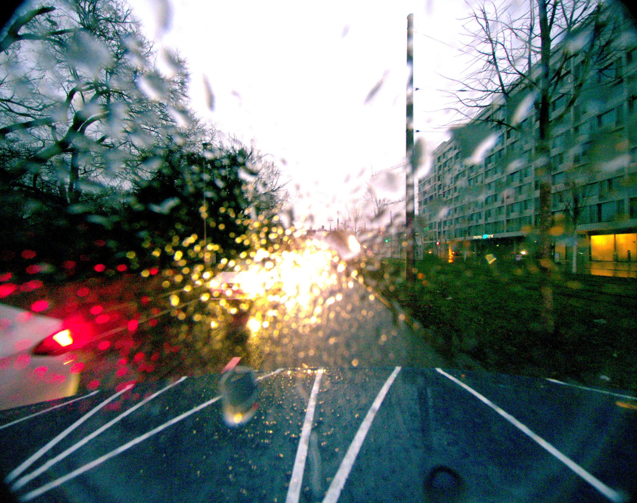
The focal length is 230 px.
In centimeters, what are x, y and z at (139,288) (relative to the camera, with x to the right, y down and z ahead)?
(-705, 146, 912)

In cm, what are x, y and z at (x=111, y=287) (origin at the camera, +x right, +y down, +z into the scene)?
(-709, 122, 794)

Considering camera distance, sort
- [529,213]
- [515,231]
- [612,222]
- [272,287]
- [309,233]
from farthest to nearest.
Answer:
[309,233] > [515,231] > [529,213] > [612,222] > [272,287]

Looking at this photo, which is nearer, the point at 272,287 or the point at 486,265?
the point at 272,287

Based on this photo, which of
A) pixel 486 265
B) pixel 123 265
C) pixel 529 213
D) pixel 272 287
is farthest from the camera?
pixel 529 213

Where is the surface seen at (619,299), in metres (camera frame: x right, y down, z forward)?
(8.91, 1.42, 6.59)

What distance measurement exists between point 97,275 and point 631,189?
4769 cm

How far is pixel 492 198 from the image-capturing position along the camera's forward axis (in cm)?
4681

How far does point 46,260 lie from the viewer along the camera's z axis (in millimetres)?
7120

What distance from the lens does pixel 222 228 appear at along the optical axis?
60.6ft

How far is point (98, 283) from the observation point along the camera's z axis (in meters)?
7.49

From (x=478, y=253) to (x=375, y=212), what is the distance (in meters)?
53.8

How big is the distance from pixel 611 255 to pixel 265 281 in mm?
44324

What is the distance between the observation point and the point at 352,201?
23.5m

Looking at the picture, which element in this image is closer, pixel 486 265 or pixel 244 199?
pixel 244 199

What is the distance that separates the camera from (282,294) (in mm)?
9182

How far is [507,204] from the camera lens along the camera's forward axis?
42.9m

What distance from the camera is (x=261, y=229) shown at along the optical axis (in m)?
37.0

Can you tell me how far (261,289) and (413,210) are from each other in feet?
19.5

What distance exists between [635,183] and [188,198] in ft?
147

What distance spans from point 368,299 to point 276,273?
13.1ft

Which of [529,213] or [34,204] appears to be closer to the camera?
[34,204]

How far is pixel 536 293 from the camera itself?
25.1 ft
